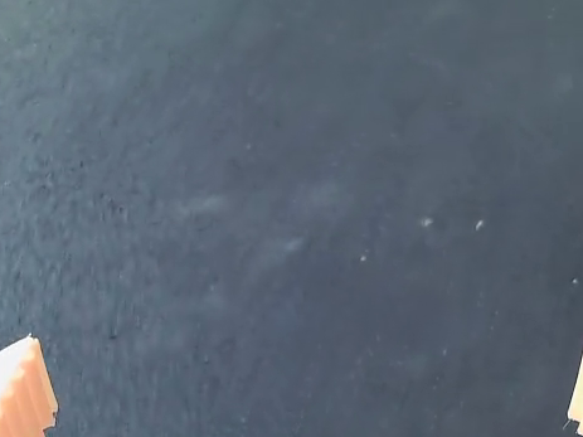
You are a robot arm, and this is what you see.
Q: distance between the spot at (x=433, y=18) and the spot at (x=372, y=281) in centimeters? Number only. 16.5
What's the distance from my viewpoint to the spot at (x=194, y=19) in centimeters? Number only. 40.0
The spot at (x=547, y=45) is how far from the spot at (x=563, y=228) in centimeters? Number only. 11.7
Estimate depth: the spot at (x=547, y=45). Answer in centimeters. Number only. 37.3
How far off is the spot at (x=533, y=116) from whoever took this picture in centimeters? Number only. 35.4
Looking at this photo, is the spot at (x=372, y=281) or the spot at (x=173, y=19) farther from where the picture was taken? spot at (x=173, y=19)
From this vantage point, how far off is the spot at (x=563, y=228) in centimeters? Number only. 32.7
